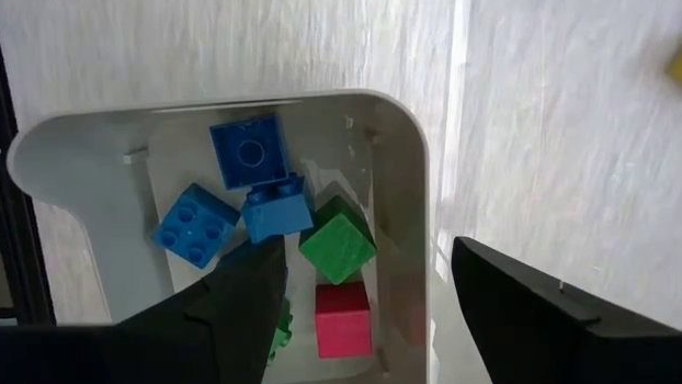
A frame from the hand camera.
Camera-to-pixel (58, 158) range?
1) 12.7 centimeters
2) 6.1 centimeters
1
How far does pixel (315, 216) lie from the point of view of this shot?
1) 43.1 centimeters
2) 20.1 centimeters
2
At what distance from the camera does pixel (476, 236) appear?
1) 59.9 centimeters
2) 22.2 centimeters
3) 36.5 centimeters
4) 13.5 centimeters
2
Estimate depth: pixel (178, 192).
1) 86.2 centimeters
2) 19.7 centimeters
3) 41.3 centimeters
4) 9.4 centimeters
2
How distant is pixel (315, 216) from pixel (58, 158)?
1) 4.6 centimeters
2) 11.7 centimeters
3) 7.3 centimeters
2
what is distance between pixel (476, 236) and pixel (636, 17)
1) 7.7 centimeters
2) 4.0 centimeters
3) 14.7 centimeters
3
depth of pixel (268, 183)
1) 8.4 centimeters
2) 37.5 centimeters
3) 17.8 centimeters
3
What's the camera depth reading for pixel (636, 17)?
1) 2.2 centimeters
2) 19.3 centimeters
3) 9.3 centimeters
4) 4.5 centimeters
2
